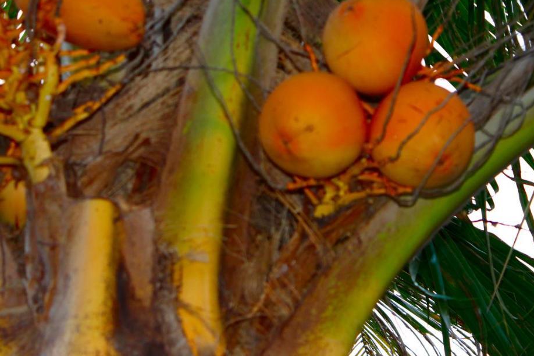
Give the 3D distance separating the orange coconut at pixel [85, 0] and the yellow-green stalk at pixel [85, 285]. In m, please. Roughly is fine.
0.46
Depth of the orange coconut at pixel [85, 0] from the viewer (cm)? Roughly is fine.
193
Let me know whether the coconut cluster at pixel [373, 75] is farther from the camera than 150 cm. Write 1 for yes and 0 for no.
1
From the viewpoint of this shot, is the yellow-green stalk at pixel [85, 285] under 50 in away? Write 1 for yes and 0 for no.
0
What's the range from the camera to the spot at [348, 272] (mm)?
1994
